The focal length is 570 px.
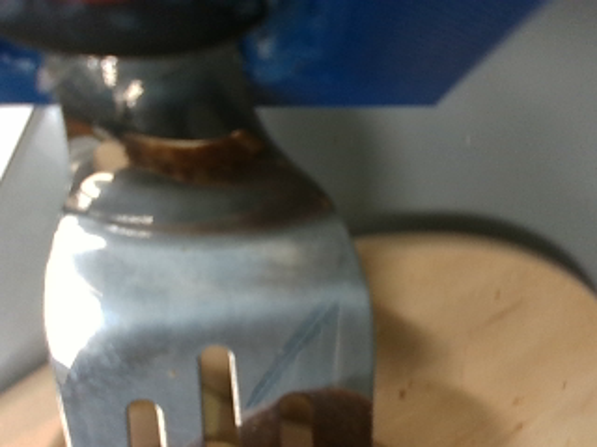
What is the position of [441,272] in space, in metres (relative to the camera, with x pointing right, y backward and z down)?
(0.027, -0.116, 0.011)

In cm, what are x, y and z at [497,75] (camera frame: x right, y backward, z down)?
(4.1, -12.3, -3.1)

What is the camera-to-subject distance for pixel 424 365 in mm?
123

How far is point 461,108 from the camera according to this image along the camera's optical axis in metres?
0.124

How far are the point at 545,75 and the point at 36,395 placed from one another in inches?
4.91

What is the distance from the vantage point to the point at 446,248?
4.52 inches

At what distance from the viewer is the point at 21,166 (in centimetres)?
11.6

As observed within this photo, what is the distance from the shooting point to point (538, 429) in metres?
0.132

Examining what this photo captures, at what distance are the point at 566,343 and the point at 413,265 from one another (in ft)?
0.135

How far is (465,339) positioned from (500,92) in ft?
0.177

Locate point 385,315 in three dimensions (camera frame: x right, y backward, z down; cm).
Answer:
(1.6, -11.7, 2.0)

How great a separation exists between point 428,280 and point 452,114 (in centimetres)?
3.7

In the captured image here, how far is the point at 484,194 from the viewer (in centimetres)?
13.1

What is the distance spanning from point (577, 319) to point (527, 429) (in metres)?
0.029

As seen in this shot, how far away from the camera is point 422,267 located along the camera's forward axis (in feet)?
0.378

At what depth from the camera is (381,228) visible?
13.0 centimetres

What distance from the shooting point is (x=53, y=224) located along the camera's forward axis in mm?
120

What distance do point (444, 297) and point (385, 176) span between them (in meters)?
0.029
